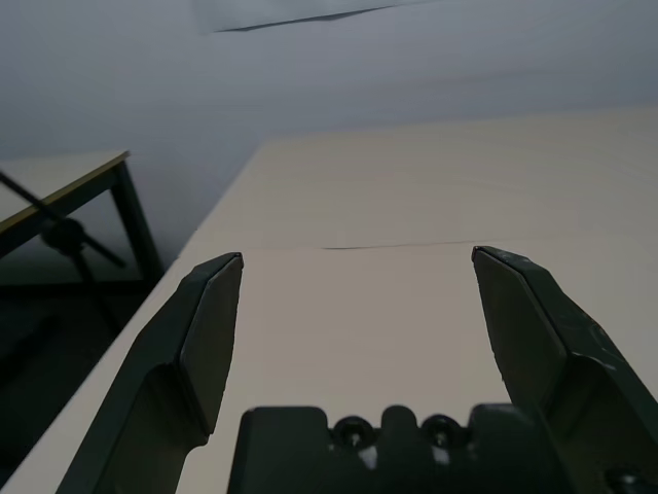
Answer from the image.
Prompt: Estimate the distance between the camera and the dark-framed side table seen at (73, 180). [millimetres] Return JSON.
Response: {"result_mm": 886}

Prompt: distance between the dark-framed side table seen at (73, 180) and the surface at (311, 262)? [millimetres] Return JSON.
Response: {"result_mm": 693}

Prompt: If I drew a straight line from the surface at (392, 180) to the surface at (26, 280), how long would it be? [millimetres] Return JSON.
Response: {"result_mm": 1758}

